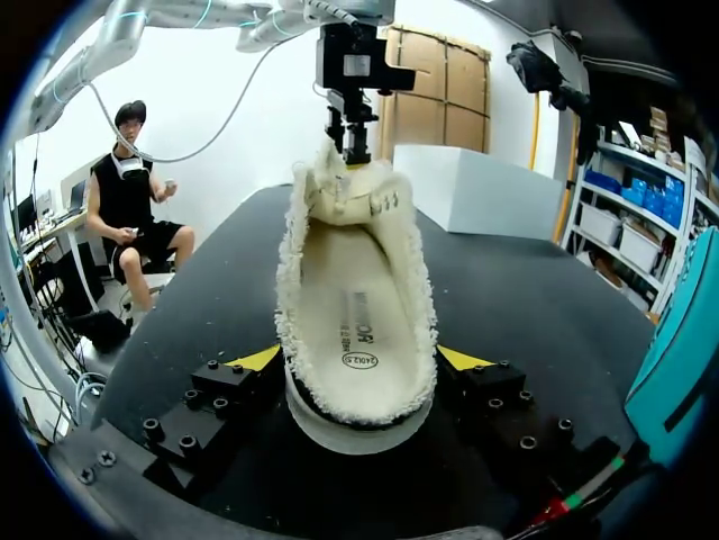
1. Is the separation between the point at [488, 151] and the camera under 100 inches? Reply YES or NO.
YES
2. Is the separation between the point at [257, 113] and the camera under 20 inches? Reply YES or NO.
NO
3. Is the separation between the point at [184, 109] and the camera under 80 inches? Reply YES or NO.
YES
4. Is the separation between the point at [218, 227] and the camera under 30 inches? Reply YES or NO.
YES
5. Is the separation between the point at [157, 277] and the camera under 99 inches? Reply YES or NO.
YES
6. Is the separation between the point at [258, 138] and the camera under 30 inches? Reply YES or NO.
NO
